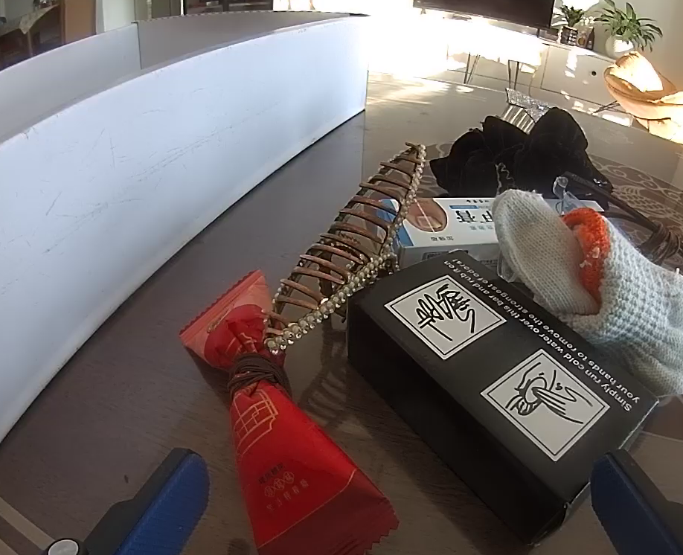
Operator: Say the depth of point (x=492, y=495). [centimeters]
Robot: About 13.2 centimeters from the camera.
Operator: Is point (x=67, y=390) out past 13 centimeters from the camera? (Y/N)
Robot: Y
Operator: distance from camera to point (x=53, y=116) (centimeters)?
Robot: Point (x=53, y=116) sits about 15.2 centimeters away.
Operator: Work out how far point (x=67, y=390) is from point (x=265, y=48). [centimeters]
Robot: approx 22.9 centimeters
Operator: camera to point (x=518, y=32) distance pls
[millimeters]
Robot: It's roughly 2674 millimeters from the lens.
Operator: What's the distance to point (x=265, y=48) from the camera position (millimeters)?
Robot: Maybe 268 millimeters.
